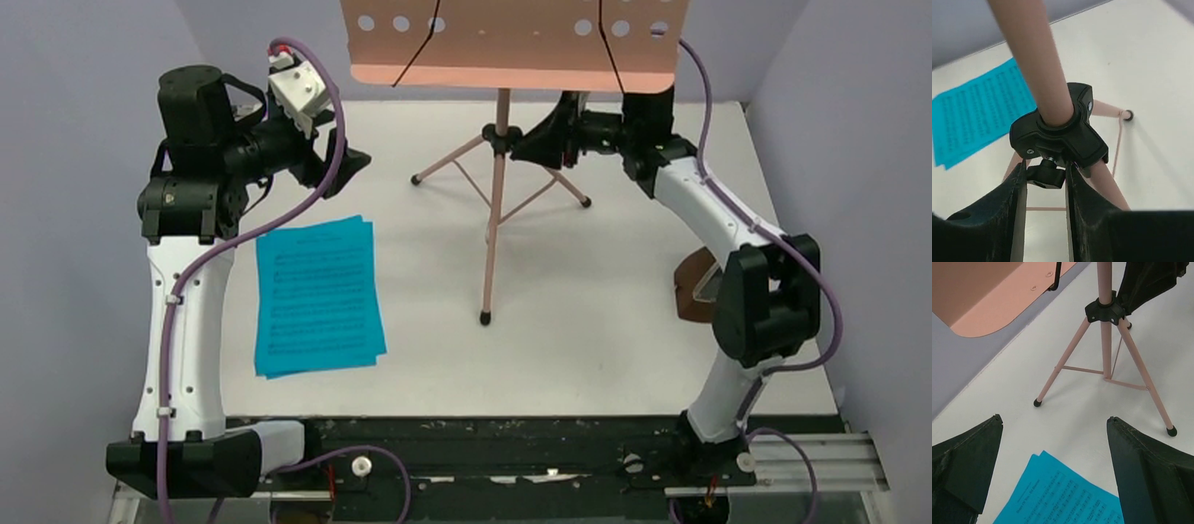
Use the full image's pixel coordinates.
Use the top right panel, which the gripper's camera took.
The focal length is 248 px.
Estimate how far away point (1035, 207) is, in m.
0.405
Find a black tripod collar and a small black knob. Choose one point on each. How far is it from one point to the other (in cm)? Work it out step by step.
Black tripod collar: at (1056, 136), depth ≈ 14.3 cm
Small black knob: at (1044, 174), depth ≈ 14.4 cm
Offset across the image ≈ 2.3 cm
Depth offset = 14.4 − 14.3 = 0.1 cm
Straight-line distance = √(offset across the image² + depth offset²) = √(2.3² + 0.1²) = 2.3 cm
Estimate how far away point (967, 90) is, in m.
0.605
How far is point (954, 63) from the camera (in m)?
0.683
